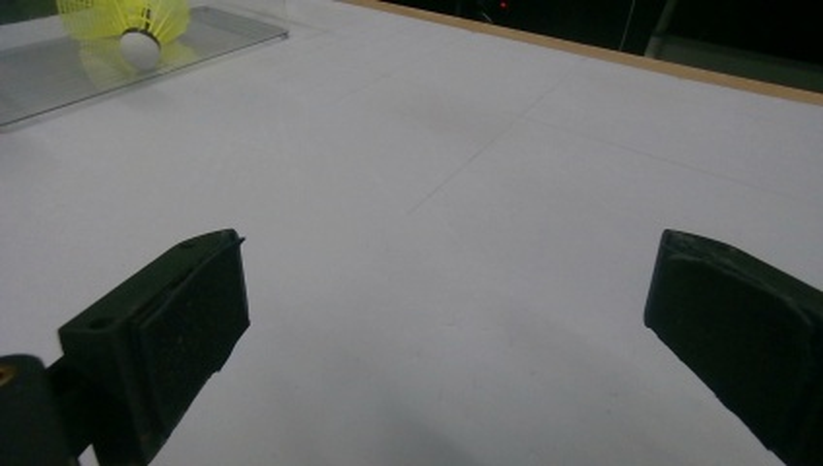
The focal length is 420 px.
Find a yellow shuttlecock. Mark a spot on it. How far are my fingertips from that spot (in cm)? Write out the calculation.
Where the fingertips would meet: pixel (444, 257), depth ≈ 11.2 cm
Yellow shuttlecock: pixel (146, 22), depth ≈ 32.4 cm
Ahead = object depth − fingertip depth = 32.4 − 11.2 = 21.2 cm
Right of the fingertips ≈ -21.4 cm
Down from the fingertips ≈ -17.0 cm
Total distance = √(ahead² + right² + down²) = √(21.2² + (-21.4)² + (-17.0)²) = 34.6 cm
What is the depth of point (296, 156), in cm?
25.0
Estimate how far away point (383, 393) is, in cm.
14.2
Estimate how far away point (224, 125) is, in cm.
27.5
